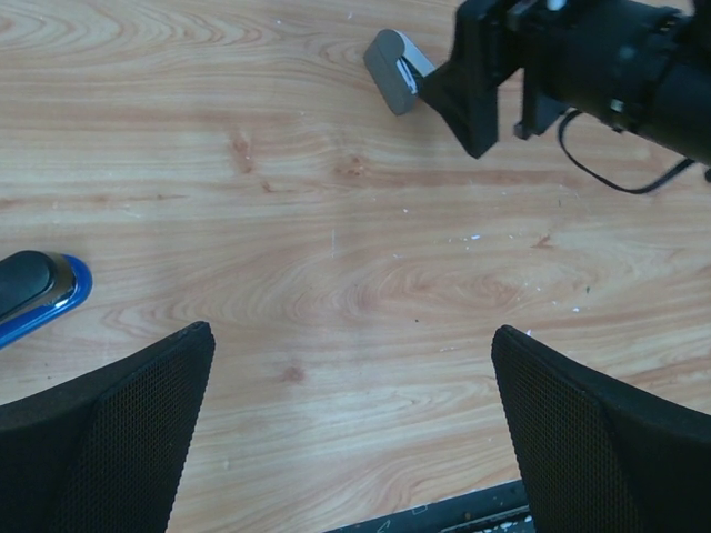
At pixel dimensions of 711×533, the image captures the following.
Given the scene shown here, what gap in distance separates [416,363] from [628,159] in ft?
1.07

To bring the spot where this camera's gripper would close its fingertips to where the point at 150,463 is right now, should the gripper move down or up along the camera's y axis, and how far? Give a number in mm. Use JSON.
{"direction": "down", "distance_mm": 23}

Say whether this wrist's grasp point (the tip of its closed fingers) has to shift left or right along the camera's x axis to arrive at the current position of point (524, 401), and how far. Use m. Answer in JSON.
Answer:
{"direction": "right", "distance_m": 0.044}

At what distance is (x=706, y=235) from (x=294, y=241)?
1.533 ft

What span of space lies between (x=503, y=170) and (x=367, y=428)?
0.857 feet

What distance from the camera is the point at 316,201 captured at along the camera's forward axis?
37.8 cm

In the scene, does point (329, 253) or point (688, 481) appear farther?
point (329, 253)

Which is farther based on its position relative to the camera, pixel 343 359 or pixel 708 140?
pixel 343 359

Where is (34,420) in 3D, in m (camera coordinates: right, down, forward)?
(-0.048, 0.023, 0.071)

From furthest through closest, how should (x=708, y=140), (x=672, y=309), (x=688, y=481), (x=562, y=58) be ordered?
(x=672, y=309), (x=562, y=58), (x=708, y=140), (x=688, y=481)

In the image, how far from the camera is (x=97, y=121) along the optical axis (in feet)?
1.08

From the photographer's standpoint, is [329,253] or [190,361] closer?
[190,361]

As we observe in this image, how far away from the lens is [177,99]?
351 mm

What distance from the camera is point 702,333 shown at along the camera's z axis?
20.04 inches

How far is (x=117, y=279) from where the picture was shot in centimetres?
32.1

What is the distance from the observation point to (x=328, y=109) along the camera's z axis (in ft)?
1.29

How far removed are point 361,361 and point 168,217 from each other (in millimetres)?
178

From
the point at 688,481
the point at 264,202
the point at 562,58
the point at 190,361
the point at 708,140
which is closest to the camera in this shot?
the point at 688,481

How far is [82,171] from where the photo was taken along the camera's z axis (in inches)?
12.69

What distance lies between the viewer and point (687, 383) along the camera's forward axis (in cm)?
49.1

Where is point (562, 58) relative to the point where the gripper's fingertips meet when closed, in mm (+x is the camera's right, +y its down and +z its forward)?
(109, -128, 100)

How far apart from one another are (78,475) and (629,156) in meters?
0.57

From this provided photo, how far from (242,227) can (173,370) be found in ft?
0.81

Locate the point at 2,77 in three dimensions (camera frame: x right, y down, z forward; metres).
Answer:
(-0.233, -0.125, 0.313)

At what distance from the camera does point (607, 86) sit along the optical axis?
238 mm

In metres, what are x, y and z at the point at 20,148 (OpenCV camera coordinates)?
(-0.220, -0.078, 0.311)

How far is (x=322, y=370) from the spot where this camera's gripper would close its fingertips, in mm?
221
